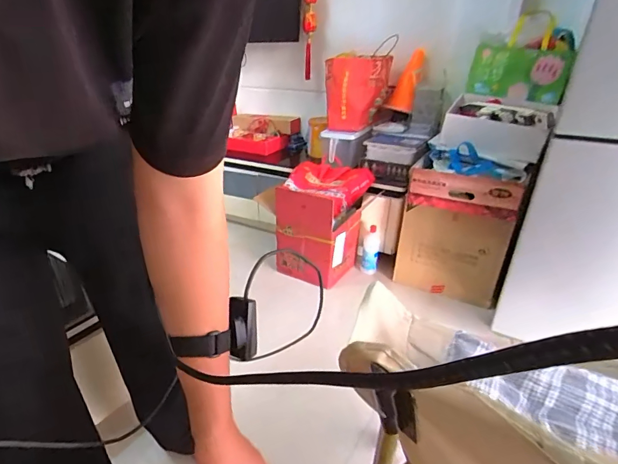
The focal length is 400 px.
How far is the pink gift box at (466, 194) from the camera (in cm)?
141.9
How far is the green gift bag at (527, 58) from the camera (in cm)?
145.7
